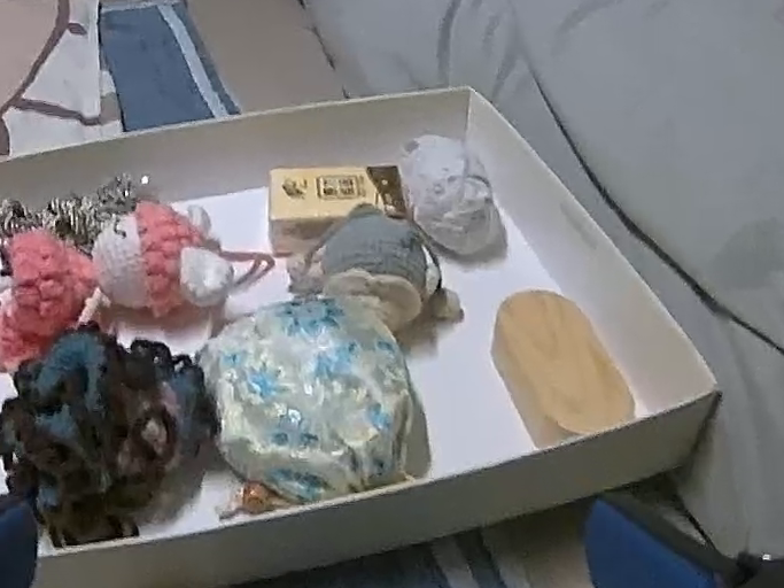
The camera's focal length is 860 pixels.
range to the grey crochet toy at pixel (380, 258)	38.9 centimeters
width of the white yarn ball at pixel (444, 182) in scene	4.5 centimeters
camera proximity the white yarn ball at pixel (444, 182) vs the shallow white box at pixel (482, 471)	the shallow white box
